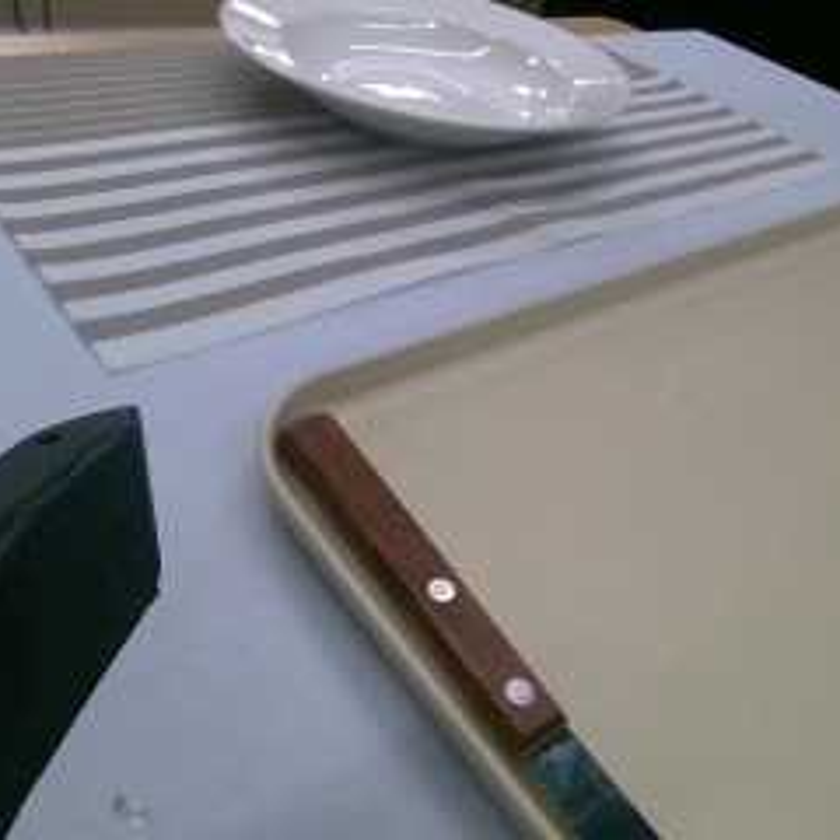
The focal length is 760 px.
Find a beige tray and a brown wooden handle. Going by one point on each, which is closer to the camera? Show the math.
Beige tray: pixel (642, 446), depth ≈ 23.6 cm
Brown wooden handle: pixel (512, 701), depth ≈ 15.0 cm
Compare the depths: 15.0 < 23.6
Answer: brown wooden handle
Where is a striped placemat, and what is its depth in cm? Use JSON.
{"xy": [215, 215], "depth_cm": 29.4}
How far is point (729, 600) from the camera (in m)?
0.199
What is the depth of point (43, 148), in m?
0.307
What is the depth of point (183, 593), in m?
0.173
